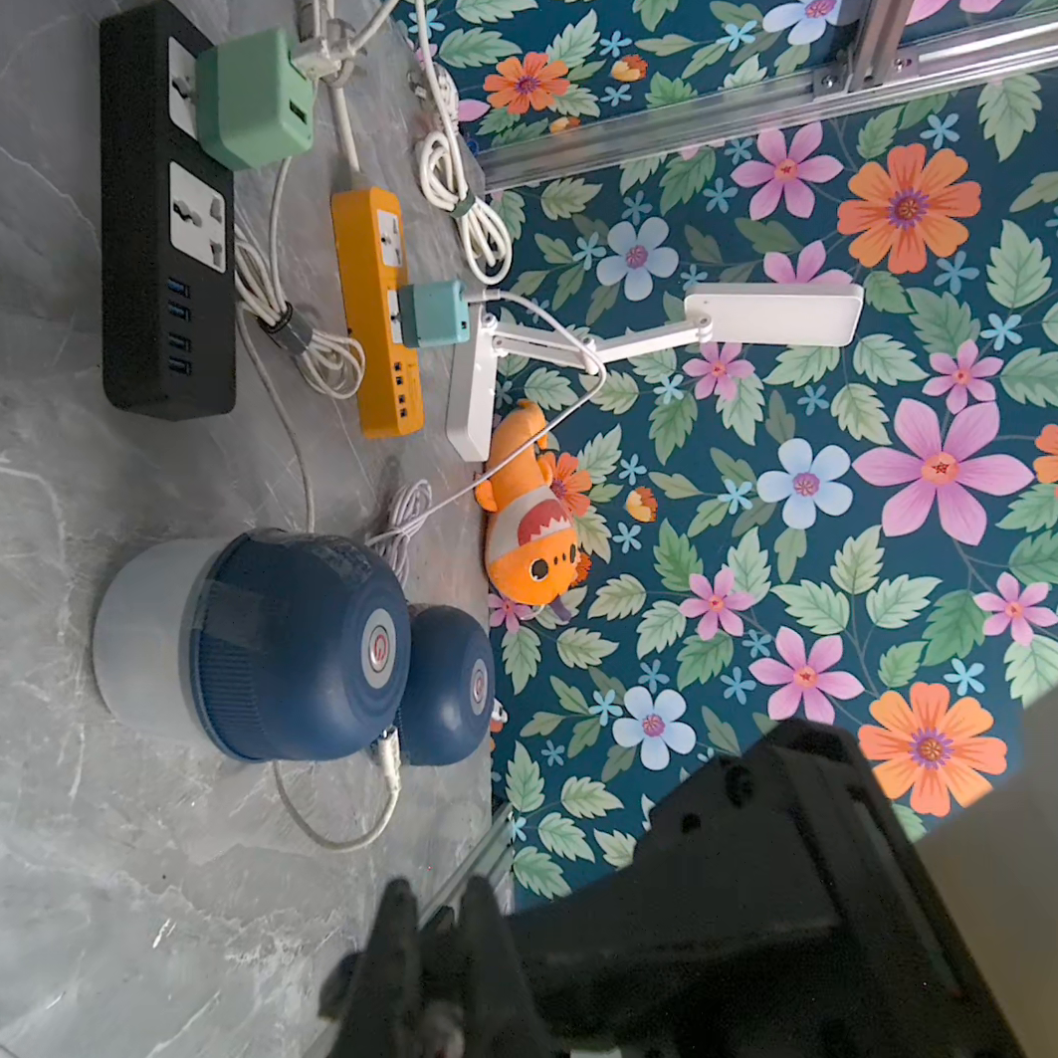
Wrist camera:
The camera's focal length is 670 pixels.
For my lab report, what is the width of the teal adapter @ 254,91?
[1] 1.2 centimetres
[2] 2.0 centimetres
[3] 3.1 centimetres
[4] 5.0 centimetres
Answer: [4]
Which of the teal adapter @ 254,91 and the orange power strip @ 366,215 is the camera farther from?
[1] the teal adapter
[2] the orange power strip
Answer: [2]
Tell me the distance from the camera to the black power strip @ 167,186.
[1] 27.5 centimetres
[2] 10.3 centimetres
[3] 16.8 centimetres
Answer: [1]
